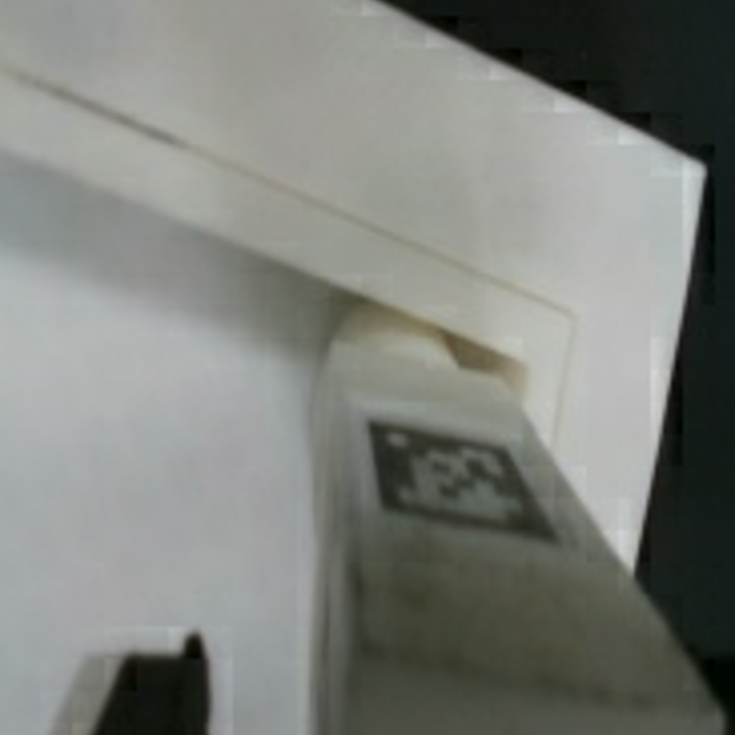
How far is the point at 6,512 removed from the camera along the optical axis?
134mm

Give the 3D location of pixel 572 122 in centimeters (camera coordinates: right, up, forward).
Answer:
(3.6, 2.4, 10.9)

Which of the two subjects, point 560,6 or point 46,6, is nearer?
point 46,6

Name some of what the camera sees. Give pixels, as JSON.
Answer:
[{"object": "leg", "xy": [475, 564]}]

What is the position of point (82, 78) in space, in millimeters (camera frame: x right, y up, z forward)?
(-43, 25, 99)

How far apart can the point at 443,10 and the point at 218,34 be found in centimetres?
5.0

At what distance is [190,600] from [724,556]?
0.420ft

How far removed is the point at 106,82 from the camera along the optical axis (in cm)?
9.9

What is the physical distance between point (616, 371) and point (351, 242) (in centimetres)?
5.1

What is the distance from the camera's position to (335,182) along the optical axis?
105 millimetres

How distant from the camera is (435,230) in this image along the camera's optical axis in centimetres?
10.8

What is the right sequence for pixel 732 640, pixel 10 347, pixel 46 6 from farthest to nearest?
1. pixel 732 640
2. pixel 10 347
3. pixel 46 6

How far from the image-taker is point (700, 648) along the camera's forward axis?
0.16 meters

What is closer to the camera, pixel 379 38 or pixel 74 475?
pixel 379 38

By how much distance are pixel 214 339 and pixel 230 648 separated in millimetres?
40

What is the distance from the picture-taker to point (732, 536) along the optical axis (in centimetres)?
15.4

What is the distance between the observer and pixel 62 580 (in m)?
0.14

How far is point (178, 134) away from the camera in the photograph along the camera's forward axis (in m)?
0.10
